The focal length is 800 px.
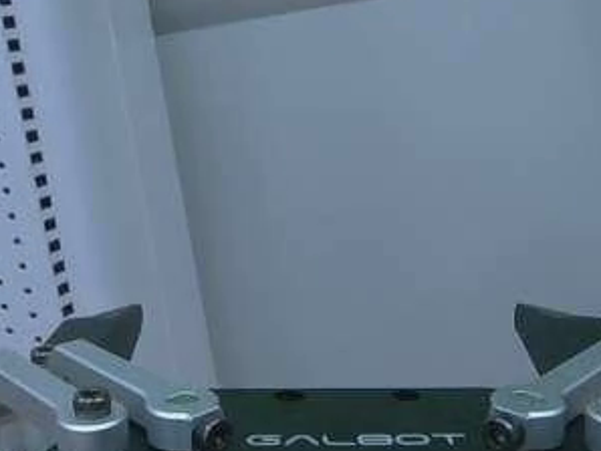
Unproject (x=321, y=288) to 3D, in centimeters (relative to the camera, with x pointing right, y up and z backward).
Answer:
(2.7, -8.1, -105.6)

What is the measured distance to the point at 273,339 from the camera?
1078mm

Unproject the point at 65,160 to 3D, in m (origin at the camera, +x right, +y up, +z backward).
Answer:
(-0.147, 0.041, -0.492)

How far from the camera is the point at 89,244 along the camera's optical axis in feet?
1.666

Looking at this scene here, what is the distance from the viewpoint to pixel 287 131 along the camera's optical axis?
1005 millimetres

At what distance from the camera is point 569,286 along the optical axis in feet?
3.393

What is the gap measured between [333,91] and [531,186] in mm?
276

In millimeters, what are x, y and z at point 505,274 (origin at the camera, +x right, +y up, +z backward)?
(262, -62, -1035)

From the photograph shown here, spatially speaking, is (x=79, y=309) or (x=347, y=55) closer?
(x=79, y=309)

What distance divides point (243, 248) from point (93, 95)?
1.773ft

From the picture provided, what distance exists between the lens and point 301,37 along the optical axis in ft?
3.194

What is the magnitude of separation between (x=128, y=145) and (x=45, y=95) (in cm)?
11.9

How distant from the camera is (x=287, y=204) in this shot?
103.0 cm

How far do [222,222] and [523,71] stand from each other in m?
0.426

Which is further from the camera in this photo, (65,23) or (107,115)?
(107,115)

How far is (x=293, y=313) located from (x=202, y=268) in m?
0.133

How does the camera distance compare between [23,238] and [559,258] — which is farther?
[559,258]

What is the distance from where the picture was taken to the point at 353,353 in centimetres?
107.6

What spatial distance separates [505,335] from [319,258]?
0.261 metres

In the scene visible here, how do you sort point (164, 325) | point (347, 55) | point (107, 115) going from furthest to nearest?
point (347, 55) → point (164, 325) → point (107, 115)

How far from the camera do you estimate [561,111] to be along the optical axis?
97.9 centimetres

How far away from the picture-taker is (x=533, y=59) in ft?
3.166

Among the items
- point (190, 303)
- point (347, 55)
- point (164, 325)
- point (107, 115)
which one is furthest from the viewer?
point (347, 55)
